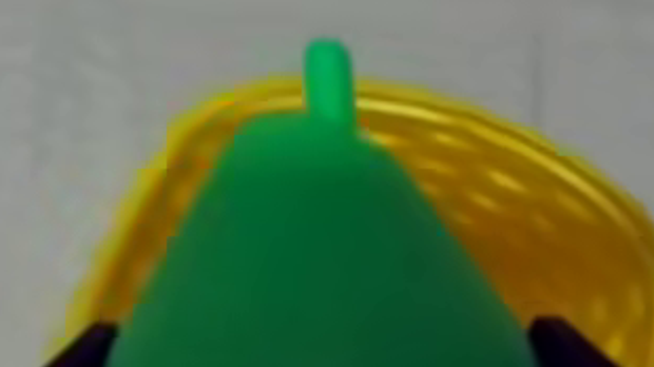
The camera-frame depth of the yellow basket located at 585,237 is 269 mm.
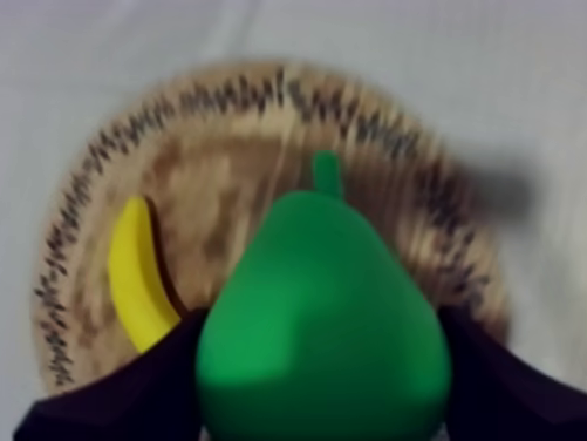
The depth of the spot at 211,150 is 265 mm.
